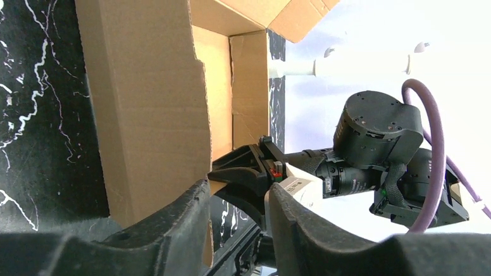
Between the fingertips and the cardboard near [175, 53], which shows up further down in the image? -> The fingertips
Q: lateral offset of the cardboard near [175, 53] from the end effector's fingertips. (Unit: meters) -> Left by 0.036 meters
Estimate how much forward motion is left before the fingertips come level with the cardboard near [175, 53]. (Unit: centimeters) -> 6.1 centimeters
